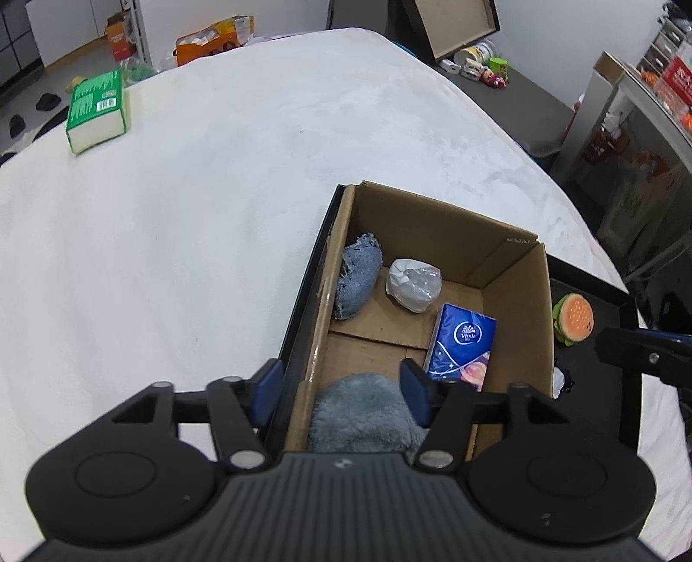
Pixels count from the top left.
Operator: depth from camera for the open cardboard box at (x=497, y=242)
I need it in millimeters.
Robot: 225
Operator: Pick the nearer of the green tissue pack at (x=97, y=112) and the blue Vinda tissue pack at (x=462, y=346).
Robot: blue Vinda tissue pack
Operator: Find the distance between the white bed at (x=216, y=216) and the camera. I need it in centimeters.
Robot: 30.1
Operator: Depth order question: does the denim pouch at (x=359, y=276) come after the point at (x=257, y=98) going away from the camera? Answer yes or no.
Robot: No
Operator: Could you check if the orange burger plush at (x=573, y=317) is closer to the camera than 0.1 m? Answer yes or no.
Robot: No
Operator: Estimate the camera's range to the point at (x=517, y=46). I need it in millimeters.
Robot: 629
